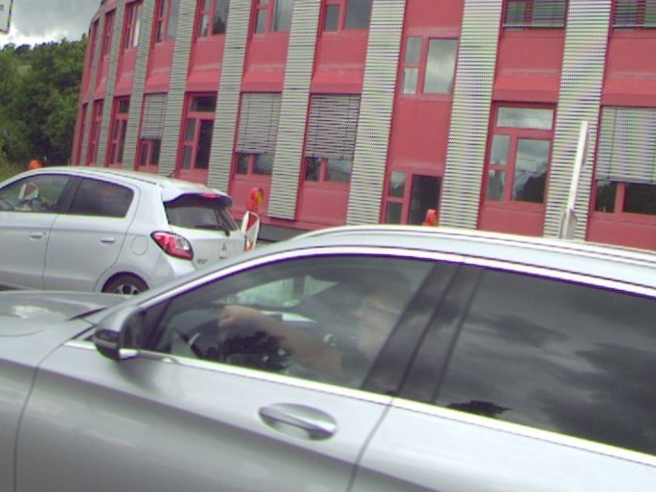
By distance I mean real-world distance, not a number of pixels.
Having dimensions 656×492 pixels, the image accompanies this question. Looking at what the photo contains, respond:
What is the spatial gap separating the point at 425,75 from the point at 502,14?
2037 millimetres

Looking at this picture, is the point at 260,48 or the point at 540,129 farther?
the point at 260,48

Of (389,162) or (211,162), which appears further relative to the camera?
(211,162)

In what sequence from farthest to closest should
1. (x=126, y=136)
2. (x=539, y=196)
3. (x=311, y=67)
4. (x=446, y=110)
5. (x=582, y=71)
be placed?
(x=126, y=136)
(x=539, y=196)
(x=311, y=67)
(x=446, y=110)
(x=582, y=71)

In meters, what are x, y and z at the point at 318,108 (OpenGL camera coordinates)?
(-0.24, 3.08, -22.19)

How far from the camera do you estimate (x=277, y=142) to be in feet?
74.3

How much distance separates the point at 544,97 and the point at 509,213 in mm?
2335

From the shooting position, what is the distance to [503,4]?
20.1 meters

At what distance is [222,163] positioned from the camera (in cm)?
2368

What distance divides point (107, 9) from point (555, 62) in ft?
52.1

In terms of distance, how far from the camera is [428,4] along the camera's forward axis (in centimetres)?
2102

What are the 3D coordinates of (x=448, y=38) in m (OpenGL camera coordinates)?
(2.54, 4.30, -20.77)

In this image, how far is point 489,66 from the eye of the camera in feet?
66.4

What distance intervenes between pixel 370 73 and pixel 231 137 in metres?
4.13

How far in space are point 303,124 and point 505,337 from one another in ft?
65.0

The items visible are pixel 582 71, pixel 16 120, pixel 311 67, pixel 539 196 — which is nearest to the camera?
pixel 582 71

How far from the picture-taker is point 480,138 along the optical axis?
2021cm

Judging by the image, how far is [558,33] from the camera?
19721 millimetres

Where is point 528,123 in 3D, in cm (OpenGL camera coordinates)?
(446, 271, -2230)

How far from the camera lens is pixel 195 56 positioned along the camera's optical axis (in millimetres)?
24887

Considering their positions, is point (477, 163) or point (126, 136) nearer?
point (477, 163)

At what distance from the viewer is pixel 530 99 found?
1981 cm

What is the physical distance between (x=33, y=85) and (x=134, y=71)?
128 feet
